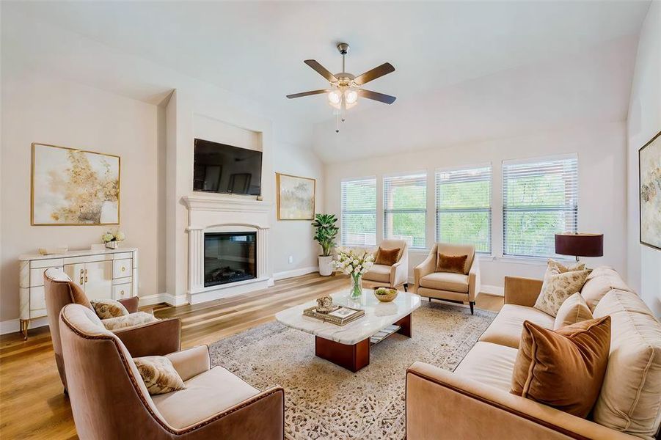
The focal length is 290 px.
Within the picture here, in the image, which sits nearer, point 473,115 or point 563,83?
point 563,83

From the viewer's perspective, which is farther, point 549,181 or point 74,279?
point 549,181

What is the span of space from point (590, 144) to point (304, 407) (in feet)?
16.6

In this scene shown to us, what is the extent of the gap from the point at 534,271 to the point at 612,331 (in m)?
3.80

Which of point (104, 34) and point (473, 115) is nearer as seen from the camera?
point (104, 34)

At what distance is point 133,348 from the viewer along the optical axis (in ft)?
5.57

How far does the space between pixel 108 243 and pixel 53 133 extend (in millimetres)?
1470

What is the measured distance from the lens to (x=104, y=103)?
13.1ft

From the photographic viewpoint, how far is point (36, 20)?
305cm

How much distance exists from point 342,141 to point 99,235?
461 cm

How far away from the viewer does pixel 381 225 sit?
6445 millimetres

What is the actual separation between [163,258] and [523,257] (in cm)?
575

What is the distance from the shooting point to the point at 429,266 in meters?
4.57

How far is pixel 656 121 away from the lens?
249 cm

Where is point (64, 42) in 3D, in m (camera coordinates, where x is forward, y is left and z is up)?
(3.29, 3.00, 2.01)

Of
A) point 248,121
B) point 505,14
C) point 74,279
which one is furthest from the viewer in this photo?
point 248,121

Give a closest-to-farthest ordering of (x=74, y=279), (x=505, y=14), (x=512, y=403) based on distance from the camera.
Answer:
(x=512, y=403)
(x=505, y=14)
(x=74, y=279)

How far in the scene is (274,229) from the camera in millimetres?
6141

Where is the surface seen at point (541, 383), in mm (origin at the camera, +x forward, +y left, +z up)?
(1079, -780, -605)

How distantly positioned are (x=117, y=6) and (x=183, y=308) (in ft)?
12.0

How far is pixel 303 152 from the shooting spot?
678cm

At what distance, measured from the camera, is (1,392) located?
2205 millimetres

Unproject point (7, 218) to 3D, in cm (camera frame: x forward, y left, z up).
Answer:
(328, 363, 2)
